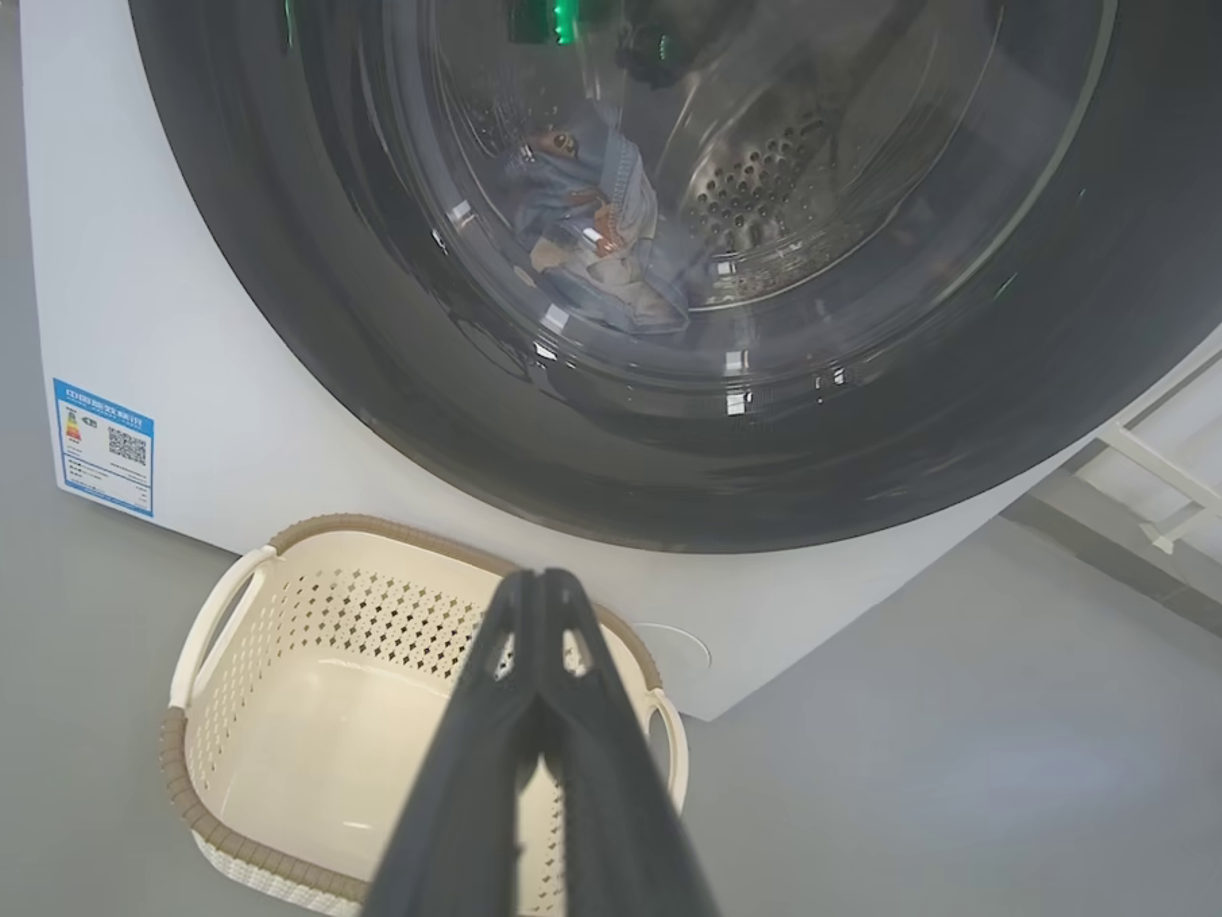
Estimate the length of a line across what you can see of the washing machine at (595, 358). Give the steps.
Actual span ≈ 59.4 cm
Endpoints: (43, 358), (1182, 358)
Span in pixels = 1182 - 43 = 1139 px
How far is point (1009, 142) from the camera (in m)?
0.272
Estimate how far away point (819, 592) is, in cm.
45.4
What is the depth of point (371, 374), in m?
0.340
